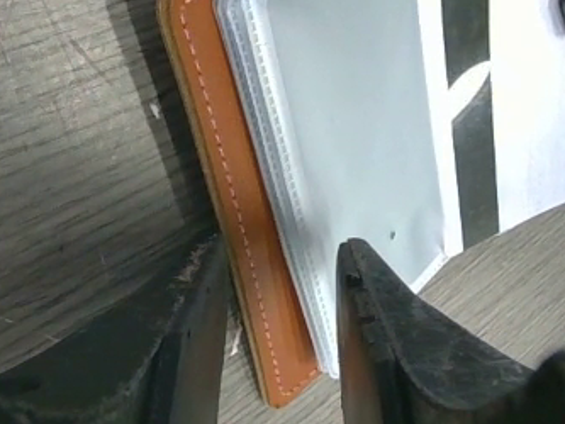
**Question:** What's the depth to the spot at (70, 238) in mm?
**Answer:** 131

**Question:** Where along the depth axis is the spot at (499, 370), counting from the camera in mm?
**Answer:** 80

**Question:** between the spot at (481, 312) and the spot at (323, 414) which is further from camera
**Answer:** spot at (481, 312)

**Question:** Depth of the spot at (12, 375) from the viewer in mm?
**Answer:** 78

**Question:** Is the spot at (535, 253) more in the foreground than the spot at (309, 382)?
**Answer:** no

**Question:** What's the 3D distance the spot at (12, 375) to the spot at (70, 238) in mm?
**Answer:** 55

